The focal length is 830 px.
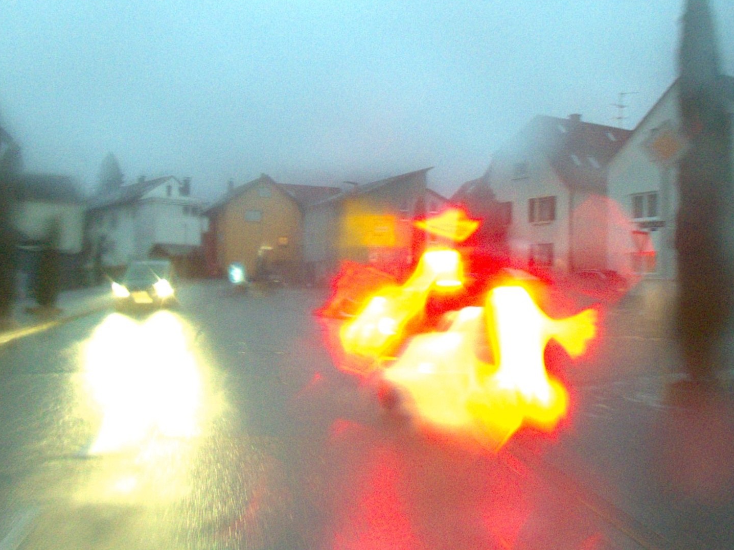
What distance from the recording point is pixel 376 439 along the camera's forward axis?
24.6 ft

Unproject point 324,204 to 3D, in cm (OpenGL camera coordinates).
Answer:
(-166, 262, -3211)

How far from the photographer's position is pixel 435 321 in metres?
8.42

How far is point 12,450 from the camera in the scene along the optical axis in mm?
7083

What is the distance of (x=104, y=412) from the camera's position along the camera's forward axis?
8650mm

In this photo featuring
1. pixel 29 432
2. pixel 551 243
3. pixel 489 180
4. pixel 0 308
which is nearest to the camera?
pixel 29 432

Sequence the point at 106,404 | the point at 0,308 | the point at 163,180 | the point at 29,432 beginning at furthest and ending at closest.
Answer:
the point at 163,180 > the point at 0,308 > the point at 106,404 > the point at 29,432

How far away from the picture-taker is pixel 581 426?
7978 millimetres

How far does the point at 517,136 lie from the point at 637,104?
43.4 m

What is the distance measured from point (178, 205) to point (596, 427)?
7091 centimetres

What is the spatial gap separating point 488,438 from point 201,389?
3916 millimetres

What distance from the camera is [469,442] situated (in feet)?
26.0

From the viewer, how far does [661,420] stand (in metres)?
8.18

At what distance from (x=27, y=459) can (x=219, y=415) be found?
7.65ft

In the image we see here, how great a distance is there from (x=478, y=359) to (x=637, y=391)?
2785 mm

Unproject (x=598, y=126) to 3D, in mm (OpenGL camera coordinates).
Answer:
(2633, 1614, -9409)

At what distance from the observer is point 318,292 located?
1261 inches

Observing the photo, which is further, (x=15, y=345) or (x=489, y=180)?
(x=489, y=180)

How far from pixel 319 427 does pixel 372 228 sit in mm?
24410

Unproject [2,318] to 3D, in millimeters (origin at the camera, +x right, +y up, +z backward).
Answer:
(-8682, -982, -19551)

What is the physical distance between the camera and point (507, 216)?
169ft

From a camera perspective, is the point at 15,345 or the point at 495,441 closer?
the point at 495,441

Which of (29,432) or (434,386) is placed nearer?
(29,432)
